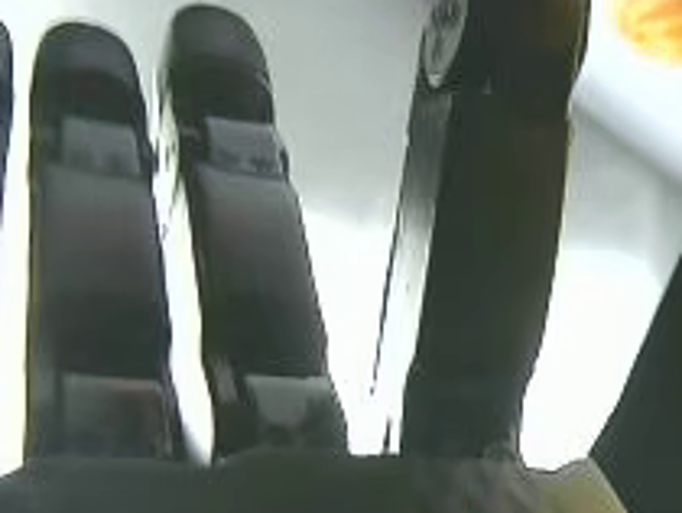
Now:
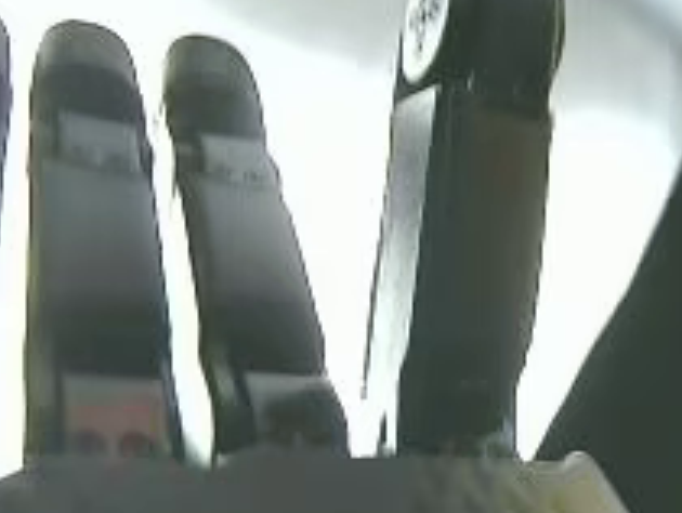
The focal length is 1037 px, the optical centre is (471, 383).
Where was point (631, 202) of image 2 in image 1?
[620, 321]
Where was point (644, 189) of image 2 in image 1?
[632, 308]
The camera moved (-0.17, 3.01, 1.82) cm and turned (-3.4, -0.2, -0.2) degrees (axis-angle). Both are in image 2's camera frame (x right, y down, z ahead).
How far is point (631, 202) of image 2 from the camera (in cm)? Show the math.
In image 1: (620, 321)
Lens distortion: small
With the camera's turn undone = (620, 321) rotated by (3.4, 0.2, 0.2) degrees = (625, 259)
Parallax in y = 259 − 202 = 57 px
Pixels from centre = 259 − 383 = -124 px
Depth = (focal length × move down − pixels from centre × move ahead) ÷ parallax = (1037 × 3.01 − (-124) × 1.82) ÷ 57 = (3121.37 − (-225.68)) ÷ 57 = 3347.05 ÷ 57 = 58.7 cm
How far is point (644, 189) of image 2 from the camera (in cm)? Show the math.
In image 1: (632, 308)
Lens distortion: small
With the camera's turn undone = (632, 308) rotated by (3.4, 0.2, 0.2) degrees = (637, 246)
Parallax in y = 246 − 189 = 57 px
Pixels from centre = 246 − 383 = -137 px
Depth = (focal length × move down − pixels from centre × move ahead) ÷ parallax = (1037 × 3.01 − (-137) × 1.82) ÷ 57 = (3121.37 − (-249.34)) ÷ 57 = 3370.71 ÷ 57 = 59.1 cm
